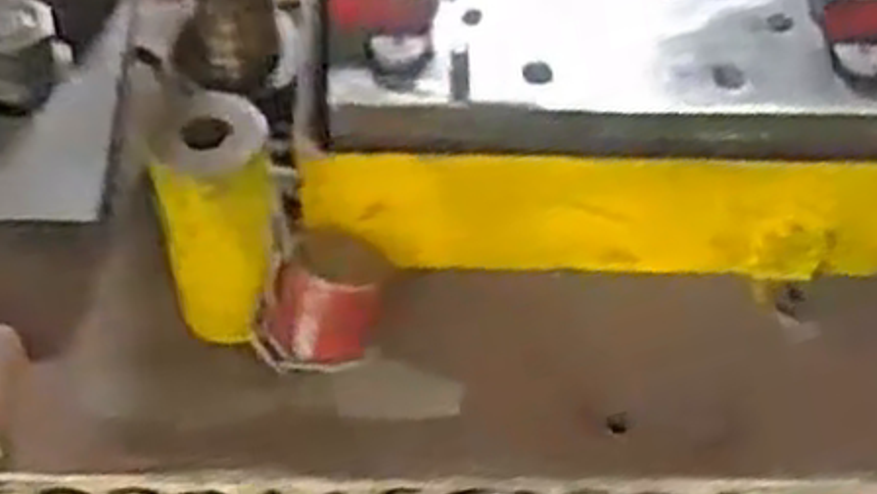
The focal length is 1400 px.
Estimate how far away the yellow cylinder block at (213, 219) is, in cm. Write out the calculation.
Endpoints: (199, 91), (238, 346)
Physical span ≈ 9.3 cm
Span in pixels = √((238 - 199)² + (346 - 91)²) = 258 px
Depth = focal length · physical span / span in pixels = 1400 · 9.3 / 258 = 50.5 cm
